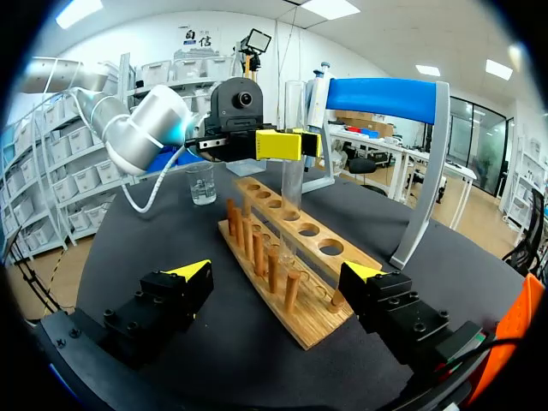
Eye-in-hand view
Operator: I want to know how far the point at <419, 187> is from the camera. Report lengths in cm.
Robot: 240.9 centimeters
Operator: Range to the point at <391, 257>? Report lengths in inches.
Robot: 9.0 inches
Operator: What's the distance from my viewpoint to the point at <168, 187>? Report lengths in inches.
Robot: 19.1 inches
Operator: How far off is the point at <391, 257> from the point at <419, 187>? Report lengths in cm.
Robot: 316.1 centimeters
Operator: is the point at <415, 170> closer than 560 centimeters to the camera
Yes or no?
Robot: Yes
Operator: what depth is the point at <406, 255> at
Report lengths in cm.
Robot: 20.0 centimeters
